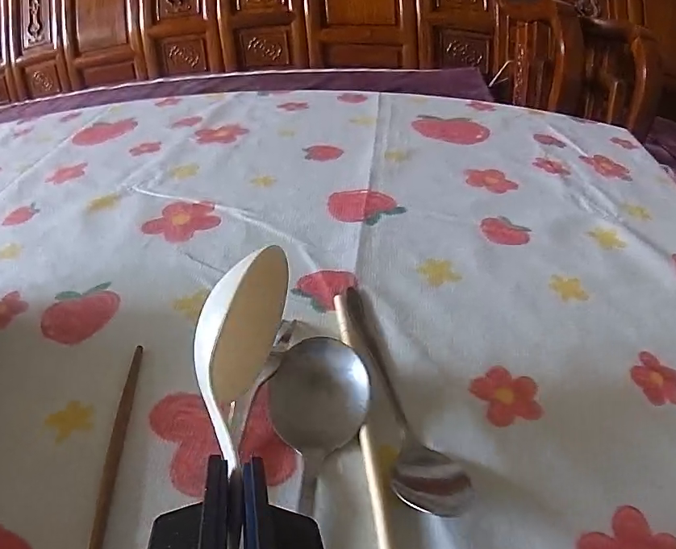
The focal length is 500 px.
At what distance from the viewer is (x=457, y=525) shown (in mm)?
162

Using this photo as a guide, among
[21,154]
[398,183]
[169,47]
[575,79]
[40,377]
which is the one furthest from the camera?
[169,47]

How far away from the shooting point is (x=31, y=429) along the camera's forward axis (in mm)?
189

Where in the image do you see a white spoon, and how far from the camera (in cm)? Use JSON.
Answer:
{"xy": [242, 330], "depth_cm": 14.9}

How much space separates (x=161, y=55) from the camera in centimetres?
118.6

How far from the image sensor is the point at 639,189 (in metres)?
0.399

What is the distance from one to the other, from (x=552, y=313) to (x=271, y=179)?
0.752ft

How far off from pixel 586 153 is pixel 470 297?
0.298m

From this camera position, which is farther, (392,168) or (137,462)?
(392,168)

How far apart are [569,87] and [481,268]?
0.464 m

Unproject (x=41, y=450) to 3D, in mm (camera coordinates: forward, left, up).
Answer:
(180, 129, -75)

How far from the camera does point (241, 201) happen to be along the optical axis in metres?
0.353

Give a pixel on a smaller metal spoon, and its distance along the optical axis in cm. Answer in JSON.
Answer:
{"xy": [431, 484], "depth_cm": 16.6}

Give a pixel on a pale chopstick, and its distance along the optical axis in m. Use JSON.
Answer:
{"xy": [378, 496], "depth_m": 0.169}

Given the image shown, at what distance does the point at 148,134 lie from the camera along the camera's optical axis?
491 millimetres

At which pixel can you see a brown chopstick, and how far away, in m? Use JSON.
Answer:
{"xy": [117, 443], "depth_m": 0.186}

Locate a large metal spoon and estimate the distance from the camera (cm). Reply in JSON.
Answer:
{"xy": [323, 395], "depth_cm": 19.7}

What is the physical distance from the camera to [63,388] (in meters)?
0.210

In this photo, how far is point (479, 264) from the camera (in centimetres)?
29.1

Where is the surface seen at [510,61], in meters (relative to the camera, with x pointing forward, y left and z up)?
(0.945, -0.380, 0.454)

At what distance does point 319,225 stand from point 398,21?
96.4 cm

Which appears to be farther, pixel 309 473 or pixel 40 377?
pixel 40 377
